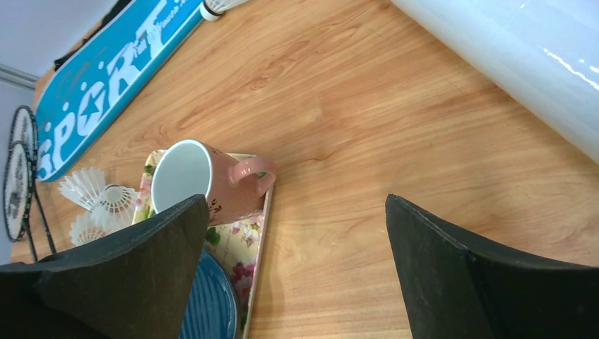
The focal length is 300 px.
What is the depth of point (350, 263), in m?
0.24
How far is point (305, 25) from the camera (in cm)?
32.0
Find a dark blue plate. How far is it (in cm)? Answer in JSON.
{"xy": [210, 319], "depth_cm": 26.1}
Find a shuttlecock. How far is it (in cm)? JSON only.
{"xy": [82, 186], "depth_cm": 43.8}
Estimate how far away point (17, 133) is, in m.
0.72
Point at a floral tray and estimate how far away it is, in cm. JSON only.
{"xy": [234, 239], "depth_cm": 30.9}
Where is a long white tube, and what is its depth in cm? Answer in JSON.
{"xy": [527, 40], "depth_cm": 15.9}
